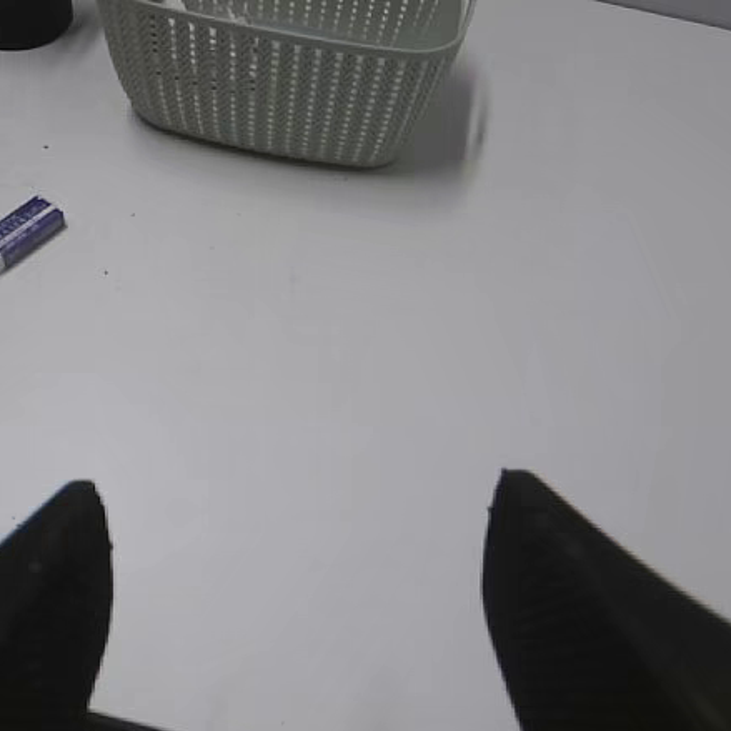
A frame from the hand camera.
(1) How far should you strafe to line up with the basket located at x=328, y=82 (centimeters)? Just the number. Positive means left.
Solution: -2.1
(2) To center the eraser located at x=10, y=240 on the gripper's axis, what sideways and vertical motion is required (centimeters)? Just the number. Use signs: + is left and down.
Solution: [+14.5, +4.2]
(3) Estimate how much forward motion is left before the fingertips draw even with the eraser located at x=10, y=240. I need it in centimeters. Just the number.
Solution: 31.8
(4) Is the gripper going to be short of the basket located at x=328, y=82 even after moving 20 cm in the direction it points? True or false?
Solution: True.
